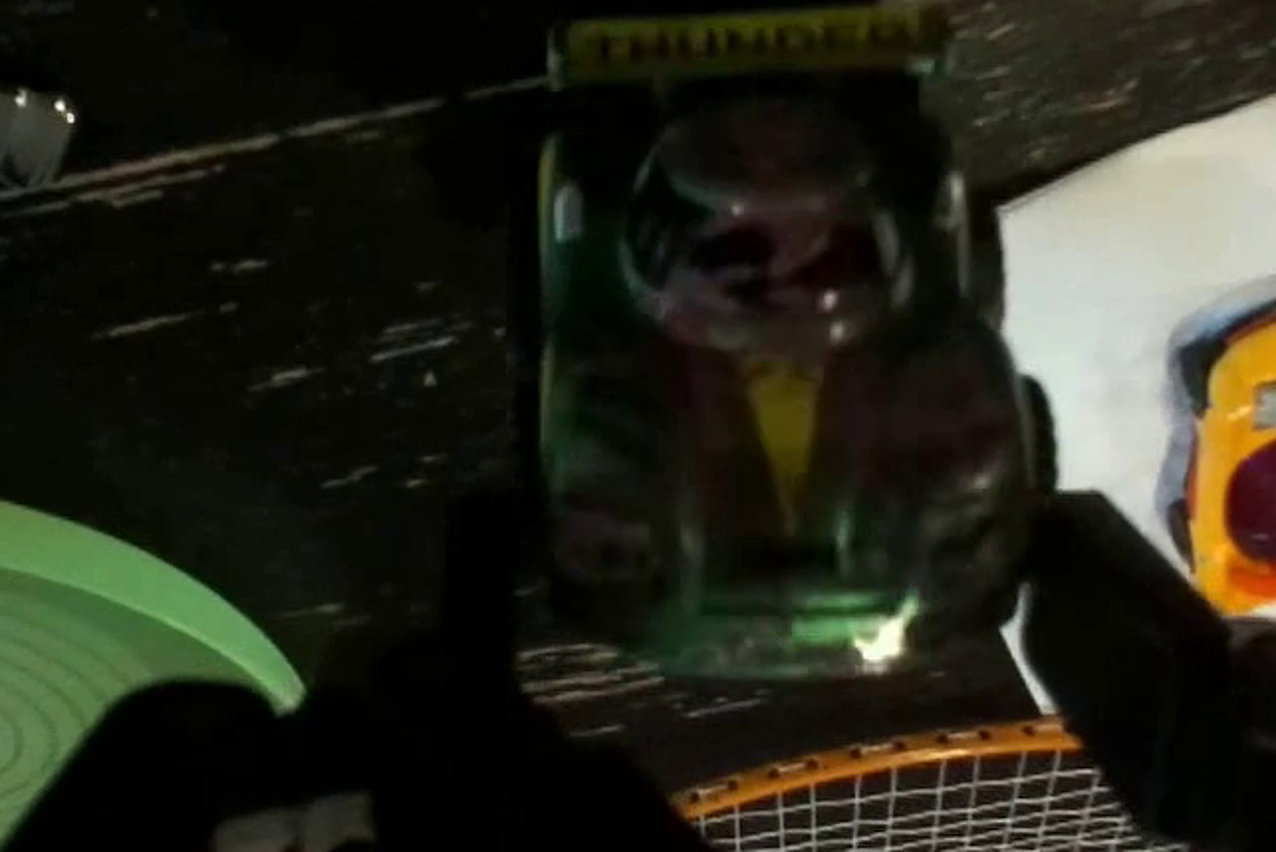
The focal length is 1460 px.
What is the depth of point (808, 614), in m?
0.152
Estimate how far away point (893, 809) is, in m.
0.350
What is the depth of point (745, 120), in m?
0.160
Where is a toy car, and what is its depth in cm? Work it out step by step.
Location: (792, 429)
Edge pixels: (769, 15), (805, 673)
Apparent size = sqrt((805 - 769)^2 + (673 - 15)^2) = 659 px
Physical size: about 7.4 cm
Distance = focal length * physical size / apparent size = 1460 * 7.4 / 659 = 16.4 cm
